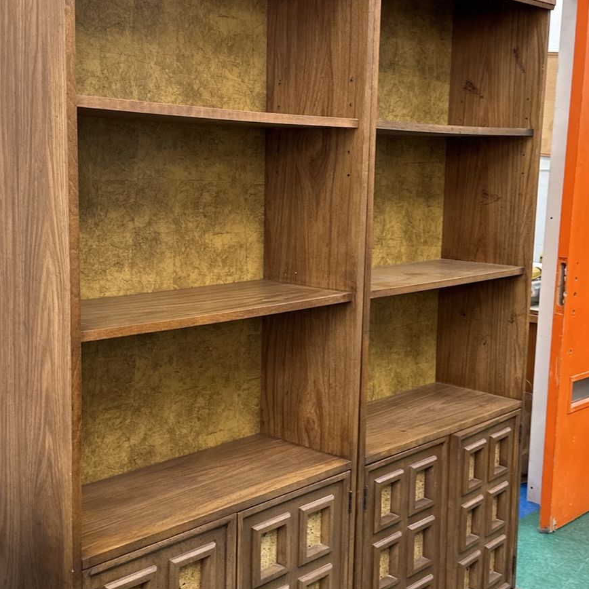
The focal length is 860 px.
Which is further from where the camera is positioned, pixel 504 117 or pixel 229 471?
pixel 504 117

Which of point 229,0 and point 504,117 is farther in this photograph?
point 504,117

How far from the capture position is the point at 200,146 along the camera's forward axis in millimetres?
2306

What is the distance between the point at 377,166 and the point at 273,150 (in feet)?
1.69

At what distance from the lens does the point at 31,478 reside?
1.81 m

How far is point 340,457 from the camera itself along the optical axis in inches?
93.2

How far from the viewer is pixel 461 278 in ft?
8.68

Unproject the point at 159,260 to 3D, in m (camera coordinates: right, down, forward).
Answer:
(-0.35, -0.09, 2.24)

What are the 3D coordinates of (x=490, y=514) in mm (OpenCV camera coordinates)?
(674, 758, 2935)

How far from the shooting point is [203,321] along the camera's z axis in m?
1.91

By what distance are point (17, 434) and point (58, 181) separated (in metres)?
0.57

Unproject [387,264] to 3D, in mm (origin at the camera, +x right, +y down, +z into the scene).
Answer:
(317, -101, 2945)

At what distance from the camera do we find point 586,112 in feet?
11.6

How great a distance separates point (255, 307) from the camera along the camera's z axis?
204cm

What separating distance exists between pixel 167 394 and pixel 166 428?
0.09 meters

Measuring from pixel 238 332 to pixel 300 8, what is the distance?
2.98 feet

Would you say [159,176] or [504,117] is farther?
[504,117]

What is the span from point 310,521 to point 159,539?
53 centimetres

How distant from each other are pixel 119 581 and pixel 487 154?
1898 mm

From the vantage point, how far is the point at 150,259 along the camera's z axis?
2222 millimetres

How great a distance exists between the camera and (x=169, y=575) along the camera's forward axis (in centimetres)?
192
